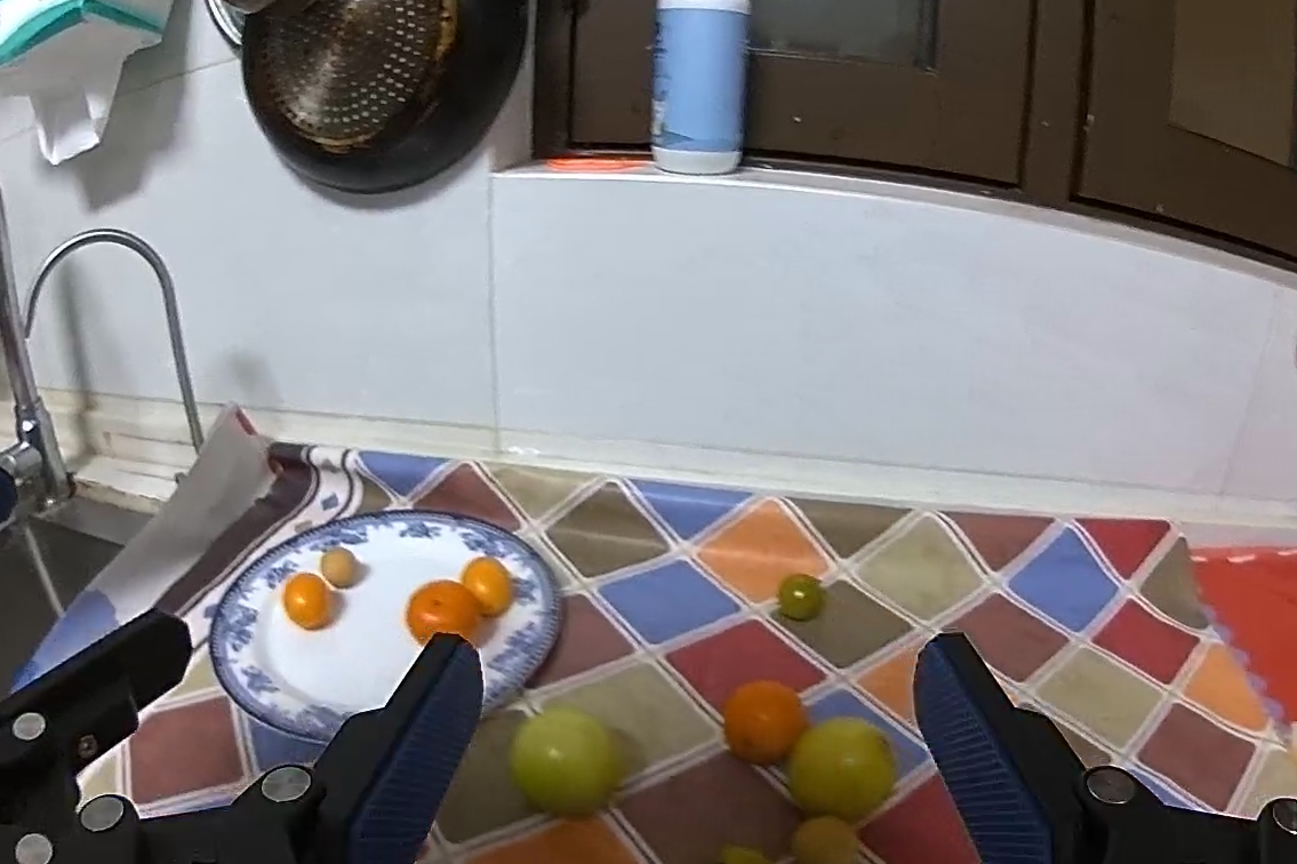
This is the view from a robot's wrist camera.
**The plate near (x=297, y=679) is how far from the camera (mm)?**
330 millimeters

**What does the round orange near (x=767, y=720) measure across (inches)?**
1.5 inches

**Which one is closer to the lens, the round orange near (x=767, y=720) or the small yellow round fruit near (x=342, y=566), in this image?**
the round orange

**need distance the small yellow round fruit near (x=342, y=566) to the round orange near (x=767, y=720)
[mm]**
280 millimeters

